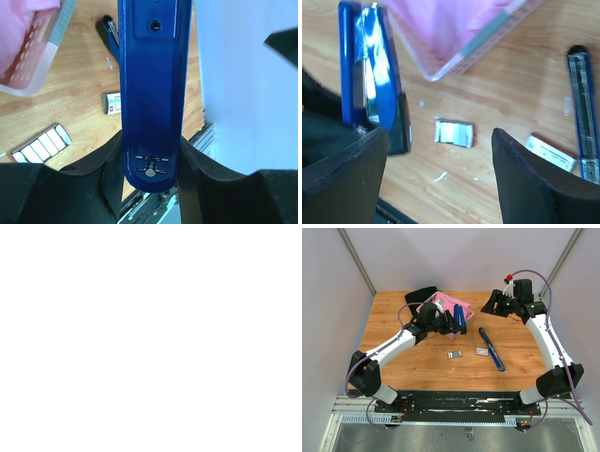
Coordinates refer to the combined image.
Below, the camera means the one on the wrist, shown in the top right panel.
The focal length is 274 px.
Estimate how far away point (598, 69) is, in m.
0.349
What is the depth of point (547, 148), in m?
0.376
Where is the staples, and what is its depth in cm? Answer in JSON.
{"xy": [453, 132], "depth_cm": 46.6}
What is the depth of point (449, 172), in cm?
48.1
